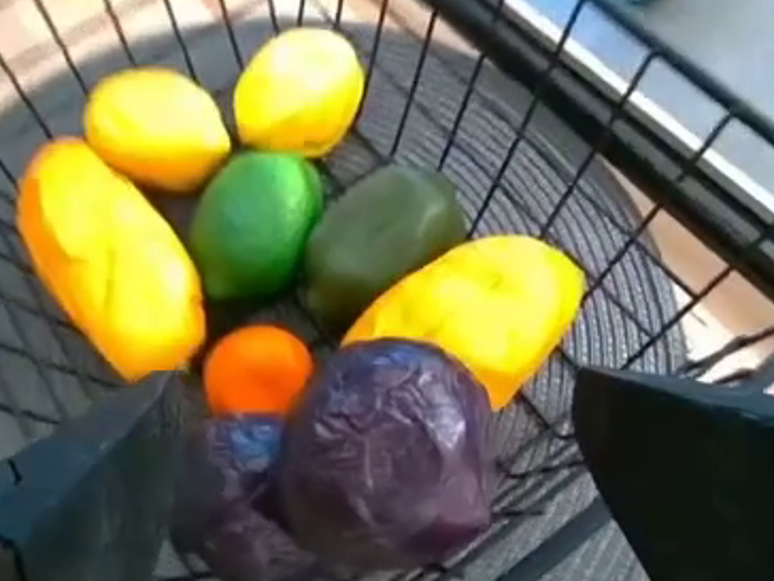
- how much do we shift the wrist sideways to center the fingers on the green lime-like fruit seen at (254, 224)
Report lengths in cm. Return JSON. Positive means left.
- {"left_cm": 3.6}
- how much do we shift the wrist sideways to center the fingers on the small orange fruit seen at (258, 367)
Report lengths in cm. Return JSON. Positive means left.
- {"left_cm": 3.3}
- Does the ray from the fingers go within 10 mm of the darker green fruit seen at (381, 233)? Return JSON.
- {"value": false}
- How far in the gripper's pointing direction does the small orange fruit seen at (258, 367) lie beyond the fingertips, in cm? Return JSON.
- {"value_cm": 13.5}
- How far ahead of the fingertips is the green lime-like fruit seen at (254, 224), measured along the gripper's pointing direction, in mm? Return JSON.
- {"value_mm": 170}
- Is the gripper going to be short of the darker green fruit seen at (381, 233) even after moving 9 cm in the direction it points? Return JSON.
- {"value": true}
